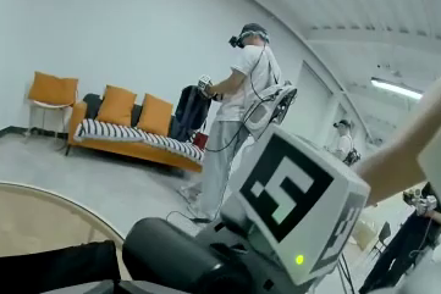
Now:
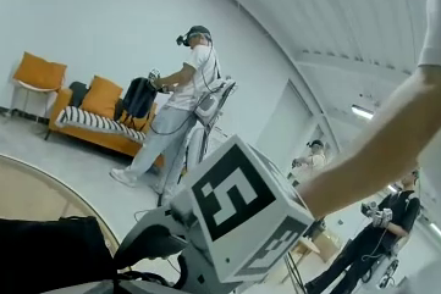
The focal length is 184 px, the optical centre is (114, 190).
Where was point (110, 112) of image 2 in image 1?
[127, 120]
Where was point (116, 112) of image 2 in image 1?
[133, 119]
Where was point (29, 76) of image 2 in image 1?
[43, 94]
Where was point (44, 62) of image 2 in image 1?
[56, 79]
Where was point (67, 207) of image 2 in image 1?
[93, 233]
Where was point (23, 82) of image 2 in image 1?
[38, 101]
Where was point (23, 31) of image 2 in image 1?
[31, 51]
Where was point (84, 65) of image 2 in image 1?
[95, 76]
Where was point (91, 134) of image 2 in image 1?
[111, 145]
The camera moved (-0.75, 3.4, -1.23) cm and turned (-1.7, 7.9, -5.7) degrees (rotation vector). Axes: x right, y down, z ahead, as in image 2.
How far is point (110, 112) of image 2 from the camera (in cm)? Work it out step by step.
In image 1: (127, 120)
Lens distortion: small
Without the rotation = (127, 120) rotated by (1.7, -7.9, 5.7) degrees = (109, 114)
Parallax in y = 114 − 112 = 2 px, too small to triangulate
Estimated depth ≈ 203.6 cm
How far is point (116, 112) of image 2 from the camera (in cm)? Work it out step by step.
In image 1: (133, 119)
Lens distortion: small
Without the rotation = (133, 119) rotated by (1.7, -7.9, 5.7) degrees = (115, 114)
Parallax in y = 114 − 112 = 2 px, too small to triangulate
Estimated depth ≈ 212.7 cm
